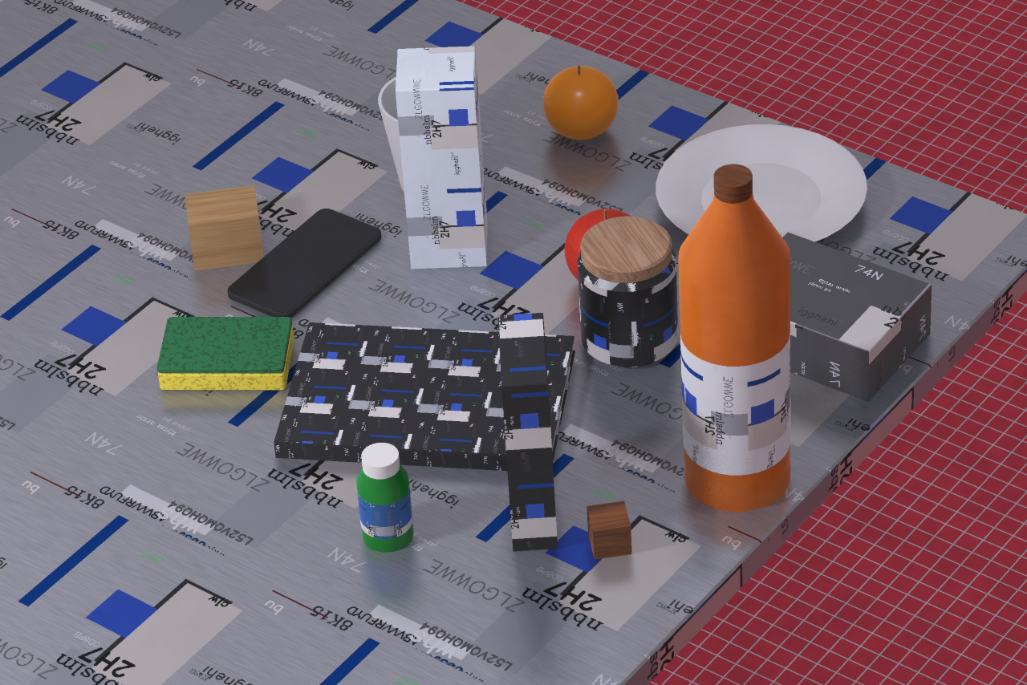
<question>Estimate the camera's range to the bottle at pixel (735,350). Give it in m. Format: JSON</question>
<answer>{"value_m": 2.81}</answer>
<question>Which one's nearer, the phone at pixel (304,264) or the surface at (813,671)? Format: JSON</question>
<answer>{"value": "phone at pixel (304,264)"}</answer>
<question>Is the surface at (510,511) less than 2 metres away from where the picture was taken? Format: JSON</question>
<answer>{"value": false}</answer>
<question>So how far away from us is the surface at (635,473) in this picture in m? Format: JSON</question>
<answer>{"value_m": 2.96}</answer>
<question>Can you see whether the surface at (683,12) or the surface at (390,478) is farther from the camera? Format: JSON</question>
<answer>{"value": "surface at (683,12)"}</answer>
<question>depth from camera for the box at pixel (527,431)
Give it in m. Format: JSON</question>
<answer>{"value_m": 2.82}</answer>
